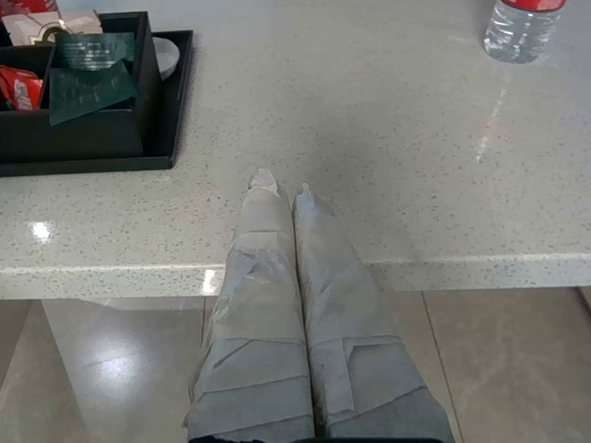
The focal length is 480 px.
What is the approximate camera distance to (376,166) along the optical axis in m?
0.392

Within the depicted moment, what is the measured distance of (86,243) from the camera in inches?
13.04

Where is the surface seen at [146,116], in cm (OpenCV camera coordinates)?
(-12.5, -8.8, 39.4)

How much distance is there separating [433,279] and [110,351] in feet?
3.360

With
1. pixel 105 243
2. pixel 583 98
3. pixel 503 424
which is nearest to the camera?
pixel 105 243

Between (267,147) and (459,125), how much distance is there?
6.61 inches

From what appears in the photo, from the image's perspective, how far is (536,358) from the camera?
3.826 feet

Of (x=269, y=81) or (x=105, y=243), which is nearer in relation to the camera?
(x=105, y=243)

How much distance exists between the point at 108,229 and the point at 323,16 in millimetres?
375

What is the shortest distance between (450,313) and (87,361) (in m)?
0.924

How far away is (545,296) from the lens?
1.297 meters

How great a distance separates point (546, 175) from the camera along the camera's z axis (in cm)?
39.0

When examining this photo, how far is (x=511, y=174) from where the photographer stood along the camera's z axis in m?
0.389

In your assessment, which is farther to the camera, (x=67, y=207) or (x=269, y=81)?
(x=269, y=81)

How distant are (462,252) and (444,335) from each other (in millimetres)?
941

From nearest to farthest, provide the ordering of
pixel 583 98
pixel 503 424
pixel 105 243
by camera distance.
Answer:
pixel 105 243 < pixel 583 98 < pixel 503 424

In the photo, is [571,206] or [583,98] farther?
[583,98]

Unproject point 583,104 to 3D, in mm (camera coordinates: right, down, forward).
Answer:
(258, -105, 457)

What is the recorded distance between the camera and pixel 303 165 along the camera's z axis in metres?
0.389

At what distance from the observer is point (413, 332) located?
3.990 ft

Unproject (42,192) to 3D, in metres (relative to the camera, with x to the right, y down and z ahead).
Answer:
(-0.200, -0.023, 0.363)

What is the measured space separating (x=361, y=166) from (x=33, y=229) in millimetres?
256

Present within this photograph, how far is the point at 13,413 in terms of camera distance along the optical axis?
1.066 m
